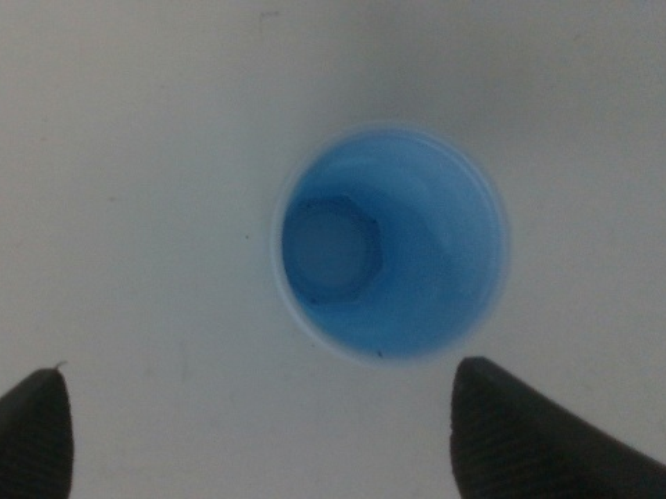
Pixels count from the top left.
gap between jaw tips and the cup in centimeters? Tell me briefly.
15.0 centimetres.
